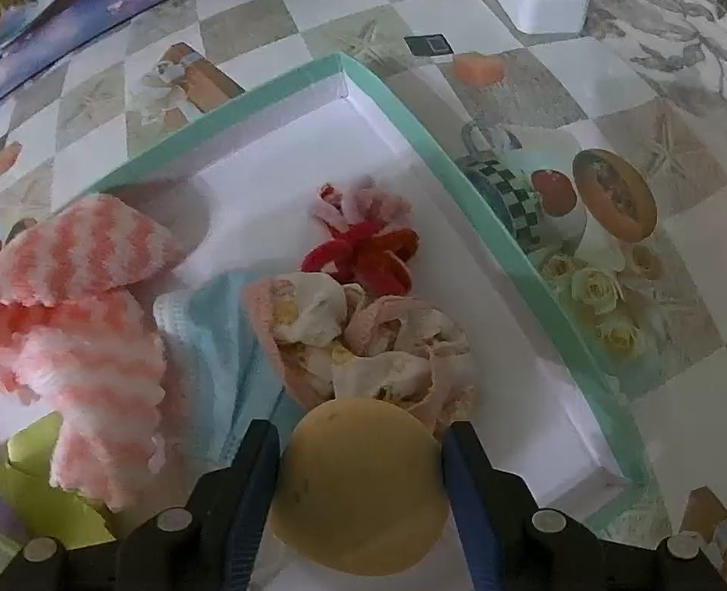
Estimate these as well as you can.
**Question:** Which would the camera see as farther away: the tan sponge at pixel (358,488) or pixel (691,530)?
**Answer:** pixel (691,530)

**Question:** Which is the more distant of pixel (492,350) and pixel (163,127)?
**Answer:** pixel (163,127)

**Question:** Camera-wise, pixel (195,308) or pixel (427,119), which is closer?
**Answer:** pixel (195,308)

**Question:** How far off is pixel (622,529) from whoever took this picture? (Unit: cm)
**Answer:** 14.5

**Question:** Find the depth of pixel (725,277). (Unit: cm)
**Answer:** 17.4

